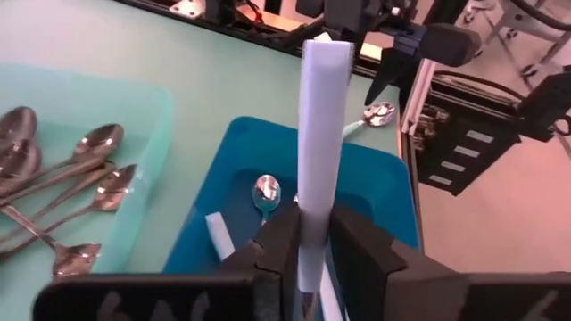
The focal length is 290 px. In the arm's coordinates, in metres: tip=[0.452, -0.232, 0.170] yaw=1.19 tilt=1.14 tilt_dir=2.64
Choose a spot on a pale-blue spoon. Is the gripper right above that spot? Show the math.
Pale-blue spoon: pixel (320, 152)
Spot straight below the gripper: (314, 213)
Offset right in the image: about -0.008 m (measured in the arm's xy plane; from this camera angle, the point appears right of the landing spot)
Offset up in the image: about 0.000 m
Image right, in the arm's axes = (cos(yaw), sin(yaw)) = (cos(1.19), sin(1.19)) = (0.372, 0.928)
Image up, in the arm's axes = (-sin(yaw), cos(yaw)) = (-0.928, 0.372)
Move = offset right * image right + offset up * image up = -0.008 * (0.372, 0.928) + 0.000 * (-0.928, 0.372) = (-0.003, -0.007) m
Goal = tip + move = (0.452, -0.232) + (-0.003, -0.007) = (0.449, -0.239) m
Length of the move = sqrt((-0.003)^2 + (-0.007)^2) = 0.008 m
Lined up (within 0.02 m)? 0.008 < 0.02, so yes
